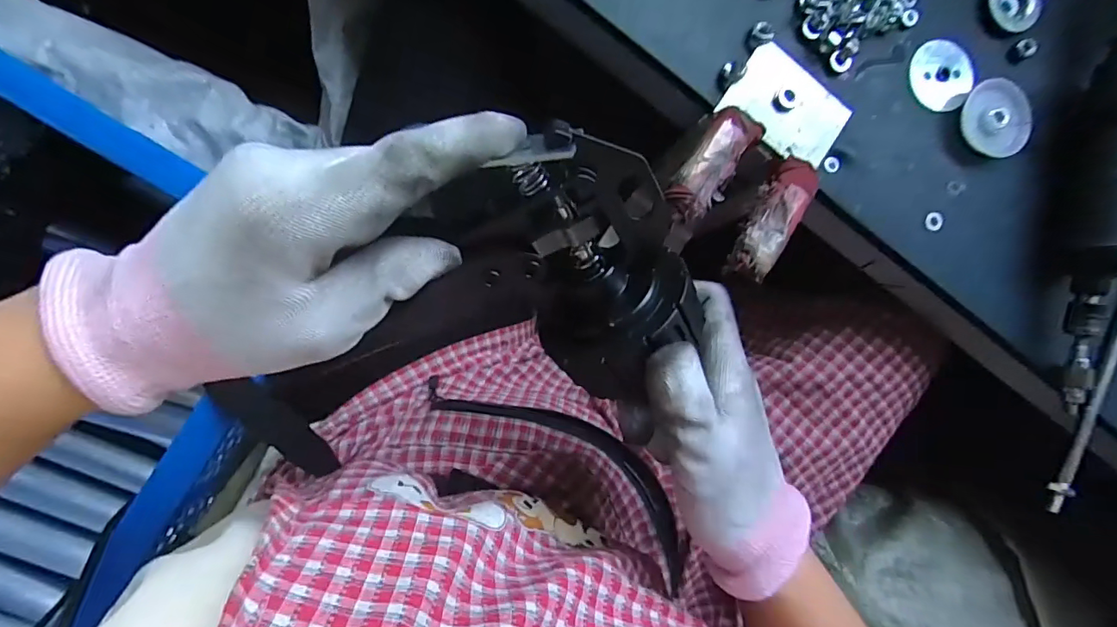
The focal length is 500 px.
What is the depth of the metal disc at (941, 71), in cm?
33.0
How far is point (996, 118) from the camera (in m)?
0.33
